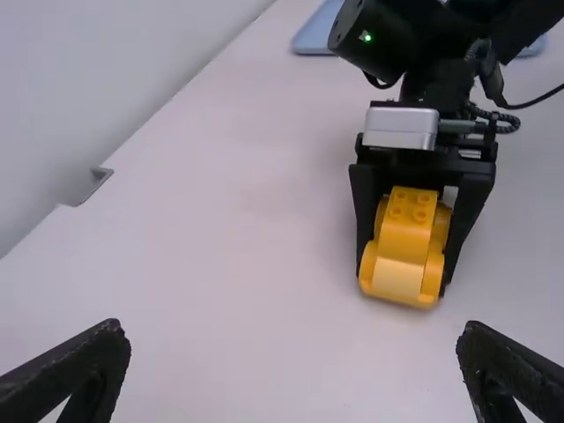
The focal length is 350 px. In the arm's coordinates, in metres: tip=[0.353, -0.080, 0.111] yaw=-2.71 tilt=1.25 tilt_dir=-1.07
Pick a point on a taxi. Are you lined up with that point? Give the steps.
Taxi: pixel (405, 238)
Going straight down, the gripper lands: below the image
Gap right in the image: about 0.060 m
Gap up in the image: about 0.111 m
Image right, in the arm's axes = (cos(yaw), sin(yaw)) = (cos(-2.71), sin(-2.71)) = (-0.908, -0.418)
Image up, in the arm's axes = (-sin(yaw), cos(yaw)) = (0.418, -0.908)
Move = gap right * image right + gap up * image up = 0.060 * (-0.908, -0.418) + 0.111 * (0.418, -0.908) = (-0.008, -0.126) m
Target = tip + move = (0.353, -0.080) + (-0.008, -0.126) = (0.345, -0.206) m
Length of the move = sqrt((-0.008)^2 + (-0.126)^2) = 0.126 m
Lined up (within 0.02 m)? 0.126 >= 0.02, so no
